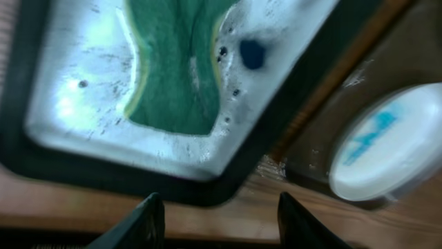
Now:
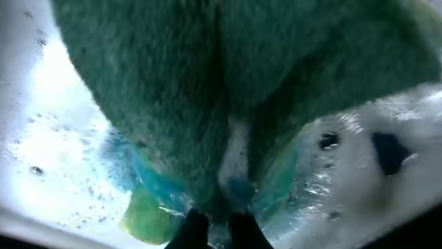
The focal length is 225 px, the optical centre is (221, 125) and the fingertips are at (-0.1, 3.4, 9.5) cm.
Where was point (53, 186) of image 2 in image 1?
[91, 95]
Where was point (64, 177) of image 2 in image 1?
[100, 85]
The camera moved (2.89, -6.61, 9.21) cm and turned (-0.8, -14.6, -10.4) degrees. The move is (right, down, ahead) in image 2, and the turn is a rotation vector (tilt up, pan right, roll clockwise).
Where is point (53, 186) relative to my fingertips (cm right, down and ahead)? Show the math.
Match in image 1: (91, 95)
Lens distortion: small
With the camera's turn undone = (91, 95) rotated by (0.8, 14.6, 10.4) degrees = (165, 79)
Parallax in x = 165 - 53 = 112 px
Pixels from centre = 165 - 221 = -56 px
Depth = (focal length * move right - pixels from centre * move ahead) / parallax = (225 * 2.89 - (-56) * 9.21) / 112 = (650.25 - (-515.76)) / 112 = 1166.01 / 112 = 10.4 cm
Right of the camera: about -7.9 cm
Down from the camera: about 2.9 cm
From the fingertips = (right, down, depth) - fingertips = (-7.9, 2.9, 10.4) - (-0.1, 3.4, 9.5) = (-7.8, -0.5, 0.9) cm
Would the fingertips close on that exact spot? no
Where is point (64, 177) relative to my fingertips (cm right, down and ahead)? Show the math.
Match in image 1: (100, 85)
Lens distortion: small
With the camera's turn undone = (100, 85) rotated by (0.8, 14.6, 10.4) degrees = (174, 71)
Parallax in x = 174 - 64 = 110 px
Pixels from centre = 174 - 221 = -47 px
Depth = (focal length * move right - pixels from centre * move ahead) / parallax = (225 * 2.89 - (-47) * 9.21) / 110 = (650.25 - (-432.87)) / 110 = 1083.12 / 110 = 9.8 cm
Right of the camera = (x - centre x) * depth / focal length = (64 - 221) * 9.8 / 225 = -6.8 cm
Down from the camera = (y - centre y) * depth / focal length = (177 - 125) * 9.8 / 225 = 2.3 cm
From the fingertips = (right, down, depth) - fingertips = (-6.8, 2.3, 9.8) - (-0.1, 3.4, 9.5) = (-6.7, -1.1, 0.3) cm
Would the fingertips close on that exact spot? no
